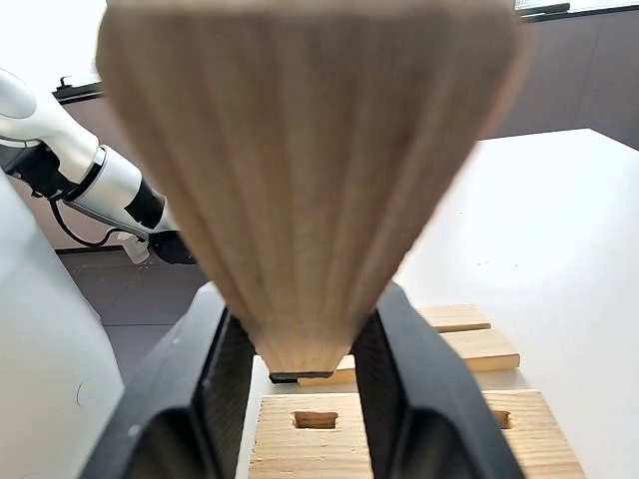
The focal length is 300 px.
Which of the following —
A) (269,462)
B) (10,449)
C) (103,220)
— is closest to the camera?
(10,449)

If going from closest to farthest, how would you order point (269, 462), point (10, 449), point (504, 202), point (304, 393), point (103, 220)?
1. point (10, 449)
2. point (269, 462)
3. point (304, 393)
4. point (103, 220)
5. point (504, 202)

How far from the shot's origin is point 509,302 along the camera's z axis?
34.5cm

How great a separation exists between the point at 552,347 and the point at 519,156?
49.8 centimetres

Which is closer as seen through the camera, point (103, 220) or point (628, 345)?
point (628, 345)

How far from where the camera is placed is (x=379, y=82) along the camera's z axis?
33mm

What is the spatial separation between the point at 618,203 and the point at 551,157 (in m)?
0.19

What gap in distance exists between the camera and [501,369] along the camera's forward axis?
283 mm

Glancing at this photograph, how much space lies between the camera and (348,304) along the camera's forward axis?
0.07 meters

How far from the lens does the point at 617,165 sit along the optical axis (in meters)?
0.55

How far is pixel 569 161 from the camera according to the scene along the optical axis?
0.59 metres

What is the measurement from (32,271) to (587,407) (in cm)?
43.3

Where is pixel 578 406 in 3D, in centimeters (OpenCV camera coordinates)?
(22.0, 12.5, 25.0)

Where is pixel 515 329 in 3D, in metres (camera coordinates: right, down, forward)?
(0.210, 0.076, 0.318)

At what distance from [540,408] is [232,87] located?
0.30 m

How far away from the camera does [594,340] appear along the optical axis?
11.54 inches

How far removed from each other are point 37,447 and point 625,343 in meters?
0.48

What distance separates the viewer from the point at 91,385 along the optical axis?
22.5cm

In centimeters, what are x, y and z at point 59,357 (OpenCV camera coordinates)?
(-17.3, 6.8, 20.4)

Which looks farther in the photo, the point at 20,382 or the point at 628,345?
the point at 628,345

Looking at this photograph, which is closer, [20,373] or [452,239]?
[20,373]

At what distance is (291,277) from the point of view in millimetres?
58

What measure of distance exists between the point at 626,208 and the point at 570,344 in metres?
0.30
